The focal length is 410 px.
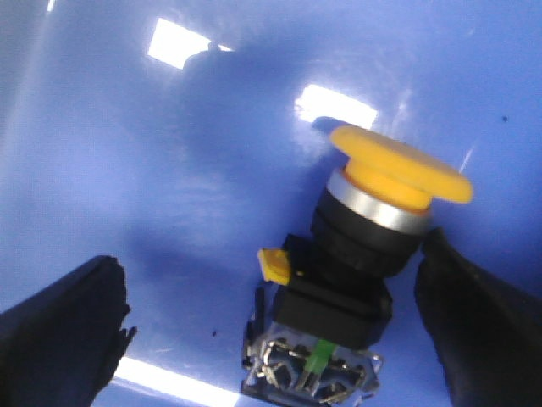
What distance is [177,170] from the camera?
0.127 m

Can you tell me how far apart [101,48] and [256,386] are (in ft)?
0.344

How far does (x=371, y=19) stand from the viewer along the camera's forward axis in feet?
0.391

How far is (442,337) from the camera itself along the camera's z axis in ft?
0.310

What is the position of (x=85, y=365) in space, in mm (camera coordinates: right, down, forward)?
(-38, 36, 85)

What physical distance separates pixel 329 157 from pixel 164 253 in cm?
6.0

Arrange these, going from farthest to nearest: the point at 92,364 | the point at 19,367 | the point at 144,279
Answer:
1. the point at 144,279
2. the point at 92,364
3. the point at 19,367

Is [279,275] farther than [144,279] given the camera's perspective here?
No

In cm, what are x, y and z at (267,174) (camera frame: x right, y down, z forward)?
(-0.1, -0.3, 12.8)

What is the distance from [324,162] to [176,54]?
0.054 meters

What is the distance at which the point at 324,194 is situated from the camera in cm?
11.4

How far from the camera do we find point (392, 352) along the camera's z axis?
0.471ft

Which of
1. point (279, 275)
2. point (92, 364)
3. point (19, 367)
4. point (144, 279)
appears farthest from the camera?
point (144, 279)

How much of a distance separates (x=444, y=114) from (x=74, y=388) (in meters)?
0.117

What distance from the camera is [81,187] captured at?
5.02 inches

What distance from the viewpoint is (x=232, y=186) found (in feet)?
0.422

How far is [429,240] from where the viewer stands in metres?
0.108

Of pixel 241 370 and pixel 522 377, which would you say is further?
pixel 241 370

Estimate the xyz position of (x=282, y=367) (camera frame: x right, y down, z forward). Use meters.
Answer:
(0.003, 0.050, 0.115)

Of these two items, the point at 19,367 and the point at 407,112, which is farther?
the point at 407,112

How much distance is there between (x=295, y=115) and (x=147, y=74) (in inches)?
1.76

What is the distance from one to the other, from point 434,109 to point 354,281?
5.7 centimetres

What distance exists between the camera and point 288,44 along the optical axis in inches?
4.73
